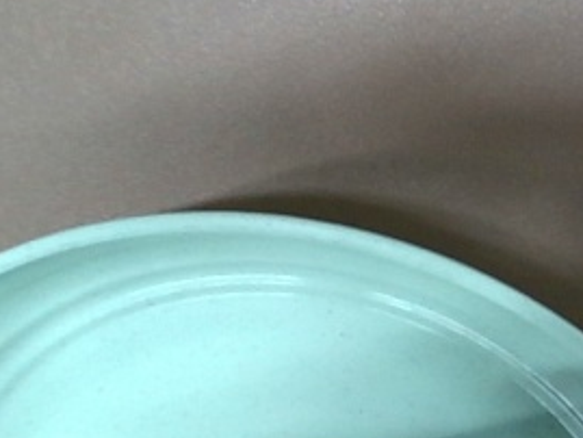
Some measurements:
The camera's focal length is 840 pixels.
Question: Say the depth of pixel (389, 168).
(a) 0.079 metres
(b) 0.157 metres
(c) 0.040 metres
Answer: b

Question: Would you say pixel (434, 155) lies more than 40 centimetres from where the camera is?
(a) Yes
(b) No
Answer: b

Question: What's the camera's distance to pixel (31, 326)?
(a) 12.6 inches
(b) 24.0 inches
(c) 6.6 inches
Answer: c

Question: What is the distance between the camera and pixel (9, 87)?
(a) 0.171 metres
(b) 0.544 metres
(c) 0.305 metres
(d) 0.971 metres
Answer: a

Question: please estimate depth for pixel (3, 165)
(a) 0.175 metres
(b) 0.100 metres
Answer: a

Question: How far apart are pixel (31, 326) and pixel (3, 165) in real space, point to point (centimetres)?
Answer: 3.2 centimetres

